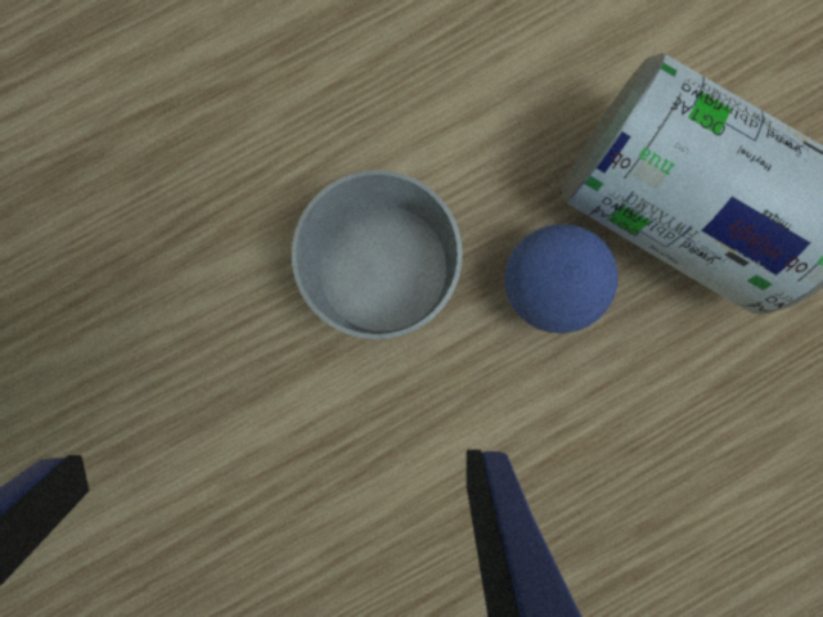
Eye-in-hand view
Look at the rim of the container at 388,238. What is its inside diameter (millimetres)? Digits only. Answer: 70
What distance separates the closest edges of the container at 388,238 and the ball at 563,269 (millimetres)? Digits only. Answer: 23
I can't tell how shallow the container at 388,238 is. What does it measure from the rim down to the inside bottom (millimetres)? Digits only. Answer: 43
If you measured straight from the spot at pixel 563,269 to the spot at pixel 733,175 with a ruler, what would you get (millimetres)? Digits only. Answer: 74
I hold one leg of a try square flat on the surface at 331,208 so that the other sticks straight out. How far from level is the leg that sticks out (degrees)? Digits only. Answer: 3
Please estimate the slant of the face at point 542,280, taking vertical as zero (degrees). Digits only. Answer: 56
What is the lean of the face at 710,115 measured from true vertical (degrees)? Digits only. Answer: 79
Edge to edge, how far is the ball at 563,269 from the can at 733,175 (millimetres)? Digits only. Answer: 7
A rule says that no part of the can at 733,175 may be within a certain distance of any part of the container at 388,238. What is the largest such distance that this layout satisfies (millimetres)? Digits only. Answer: 55
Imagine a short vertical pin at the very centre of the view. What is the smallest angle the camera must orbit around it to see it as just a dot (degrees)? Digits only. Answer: 4
